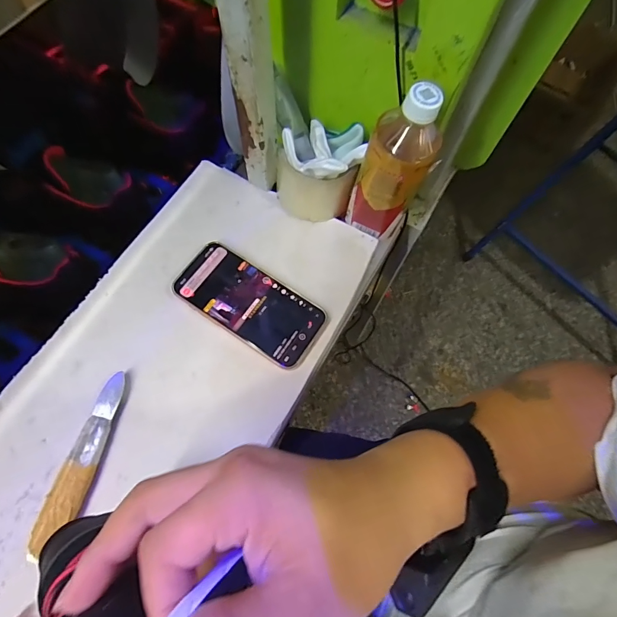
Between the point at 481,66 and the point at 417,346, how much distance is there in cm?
102.1

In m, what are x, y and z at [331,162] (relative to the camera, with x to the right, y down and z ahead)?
(0.024, -0.150, 0.384)

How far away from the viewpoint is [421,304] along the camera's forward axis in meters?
1.364

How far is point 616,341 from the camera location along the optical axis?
1492mm

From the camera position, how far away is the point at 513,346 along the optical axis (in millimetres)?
1389

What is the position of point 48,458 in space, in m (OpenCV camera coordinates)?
(-0.255, 0.147, 0.368)

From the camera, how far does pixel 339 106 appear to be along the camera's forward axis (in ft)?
1.398

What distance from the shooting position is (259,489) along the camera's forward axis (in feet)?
0.493

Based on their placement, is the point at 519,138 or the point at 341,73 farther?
the point at 519,138

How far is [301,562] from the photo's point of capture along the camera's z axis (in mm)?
140

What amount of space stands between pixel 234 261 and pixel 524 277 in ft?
4.702

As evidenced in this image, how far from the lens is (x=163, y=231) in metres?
0.453

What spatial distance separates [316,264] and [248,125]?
16.6cm

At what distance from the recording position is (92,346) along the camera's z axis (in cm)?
40.9

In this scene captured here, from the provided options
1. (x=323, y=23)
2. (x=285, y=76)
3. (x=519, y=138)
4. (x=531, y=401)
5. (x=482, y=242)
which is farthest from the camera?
(x=519, y=138)

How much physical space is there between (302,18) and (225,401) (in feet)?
1.273

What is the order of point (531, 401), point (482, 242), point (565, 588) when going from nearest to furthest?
1. point (565, 588)
2. point (531, 401)
3. point (482, 242)

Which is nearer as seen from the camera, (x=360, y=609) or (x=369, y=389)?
(x=360, y=609)

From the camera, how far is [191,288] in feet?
1.372

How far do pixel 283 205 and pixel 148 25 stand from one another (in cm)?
29.5

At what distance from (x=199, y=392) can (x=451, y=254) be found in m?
1.234

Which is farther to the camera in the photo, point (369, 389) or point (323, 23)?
point (369, 389)

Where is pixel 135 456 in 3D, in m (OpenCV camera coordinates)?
(-0.171, 0.147, 0.371)
